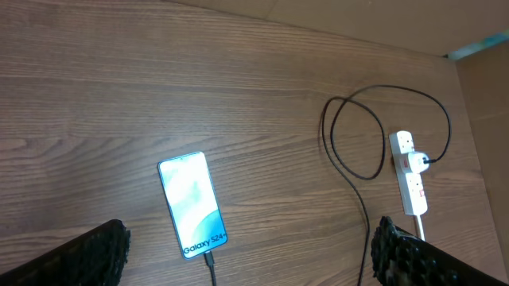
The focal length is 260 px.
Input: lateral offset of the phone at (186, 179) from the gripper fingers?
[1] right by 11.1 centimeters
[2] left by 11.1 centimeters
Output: [2]
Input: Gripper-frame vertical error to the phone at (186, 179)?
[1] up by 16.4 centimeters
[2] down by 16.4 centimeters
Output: [2]
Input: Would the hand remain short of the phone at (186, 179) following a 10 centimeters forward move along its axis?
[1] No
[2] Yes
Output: [2]
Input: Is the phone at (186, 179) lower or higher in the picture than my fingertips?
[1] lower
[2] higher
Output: [2]
